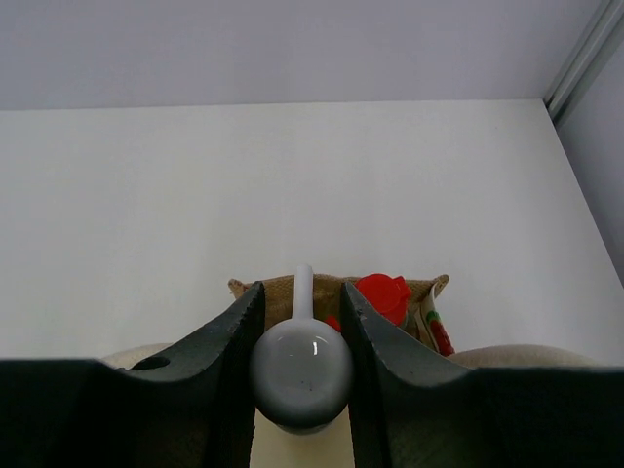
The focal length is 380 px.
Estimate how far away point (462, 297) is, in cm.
39.3
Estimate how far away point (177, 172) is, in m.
0.492
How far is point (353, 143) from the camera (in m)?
0.505
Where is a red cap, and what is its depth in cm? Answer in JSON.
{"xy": [386, 292], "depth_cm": 18.2}
